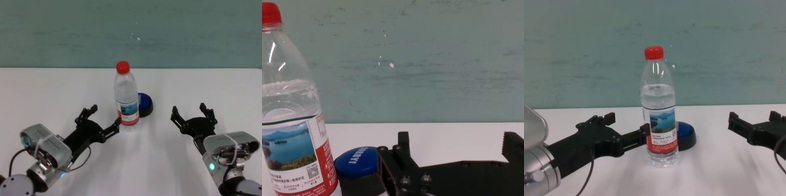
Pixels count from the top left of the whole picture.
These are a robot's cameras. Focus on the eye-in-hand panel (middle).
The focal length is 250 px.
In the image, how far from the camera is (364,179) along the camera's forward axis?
29.1 cm

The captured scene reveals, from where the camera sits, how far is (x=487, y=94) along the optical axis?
463 mm

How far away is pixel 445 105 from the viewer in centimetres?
49.2

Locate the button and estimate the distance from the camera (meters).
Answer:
(358, 163), 0.310 meters

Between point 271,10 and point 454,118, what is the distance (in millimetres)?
375

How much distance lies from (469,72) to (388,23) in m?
0.176

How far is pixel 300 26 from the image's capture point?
1.700 ft

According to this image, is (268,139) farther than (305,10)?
No

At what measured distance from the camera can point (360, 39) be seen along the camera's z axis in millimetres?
493

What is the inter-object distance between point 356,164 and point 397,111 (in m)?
0.230

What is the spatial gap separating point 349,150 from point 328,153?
98 millimetres

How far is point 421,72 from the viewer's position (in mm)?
482

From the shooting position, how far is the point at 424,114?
1.671 ft

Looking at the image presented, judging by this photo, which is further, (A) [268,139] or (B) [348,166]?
(B) [348,166]

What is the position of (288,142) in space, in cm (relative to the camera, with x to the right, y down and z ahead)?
(-9.5, 3.6, 21.9)

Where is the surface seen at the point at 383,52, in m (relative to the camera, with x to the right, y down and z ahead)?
(-0.026, -0.097, 0.489)

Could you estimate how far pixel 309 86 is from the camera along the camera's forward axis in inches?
9.31

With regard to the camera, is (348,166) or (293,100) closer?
(293,100)
